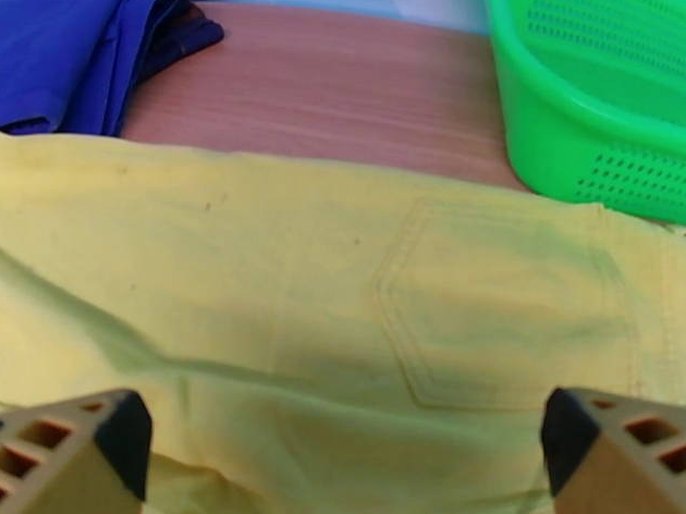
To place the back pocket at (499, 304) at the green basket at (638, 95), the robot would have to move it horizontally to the right in the image.
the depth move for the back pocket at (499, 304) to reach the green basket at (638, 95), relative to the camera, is farther
